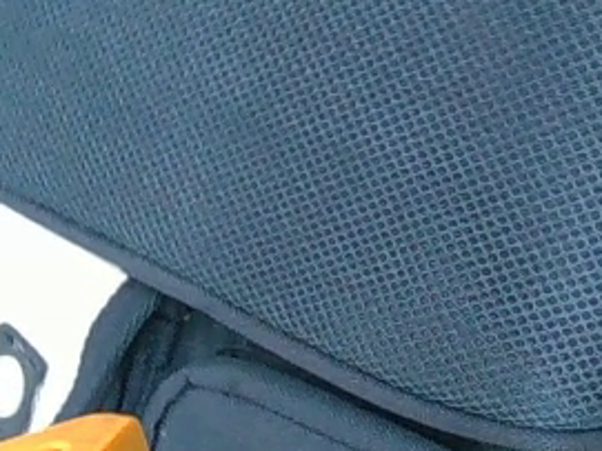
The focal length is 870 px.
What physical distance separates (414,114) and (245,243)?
46 mm

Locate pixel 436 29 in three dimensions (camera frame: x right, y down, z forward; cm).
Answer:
(2.5, -3.6, 15.6)

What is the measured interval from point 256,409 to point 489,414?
5.2cm

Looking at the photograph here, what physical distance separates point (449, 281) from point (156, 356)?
0.278 feet

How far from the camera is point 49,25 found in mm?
207

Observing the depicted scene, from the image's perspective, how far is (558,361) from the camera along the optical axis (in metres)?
0.149

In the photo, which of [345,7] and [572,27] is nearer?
[572,27]

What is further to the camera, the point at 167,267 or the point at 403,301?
the point at 167,267

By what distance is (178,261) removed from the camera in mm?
192

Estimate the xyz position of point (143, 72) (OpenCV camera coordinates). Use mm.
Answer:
(-34, -34, 193)

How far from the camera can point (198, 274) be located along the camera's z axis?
19.0cm

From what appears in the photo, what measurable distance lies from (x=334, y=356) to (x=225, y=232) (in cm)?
3.5

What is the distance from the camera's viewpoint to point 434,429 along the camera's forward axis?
0.170 metres

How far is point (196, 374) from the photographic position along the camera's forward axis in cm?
19.2

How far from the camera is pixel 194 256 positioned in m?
0.190

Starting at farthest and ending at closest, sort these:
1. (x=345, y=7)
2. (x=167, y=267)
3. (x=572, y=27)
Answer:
(x=167, y=267), (x=345, y=7), (x=572, y=27)

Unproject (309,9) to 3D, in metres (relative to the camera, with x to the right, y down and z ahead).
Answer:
(0.002, -0.043, 0.169)

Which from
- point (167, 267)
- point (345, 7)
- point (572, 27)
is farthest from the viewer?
point (167, 267)

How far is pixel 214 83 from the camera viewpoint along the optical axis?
7.20 inches

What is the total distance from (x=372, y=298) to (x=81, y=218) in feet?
0.249

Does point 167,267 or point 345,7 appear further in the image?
point 167,267

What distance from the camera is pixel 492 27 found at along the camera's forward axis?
0.151 m

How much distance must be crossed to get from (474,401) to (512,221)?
0.108 feet
